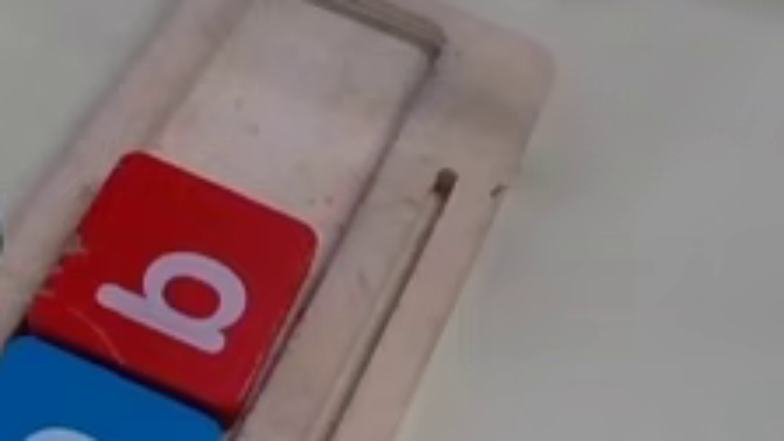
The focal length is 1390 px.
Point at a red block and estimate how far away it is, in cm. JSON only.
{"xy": [176, 288], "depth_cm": 18.7}
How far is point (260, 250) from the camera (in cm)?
19.2
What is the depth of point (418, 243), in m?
0.20
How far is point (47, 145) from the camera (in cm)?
20.5
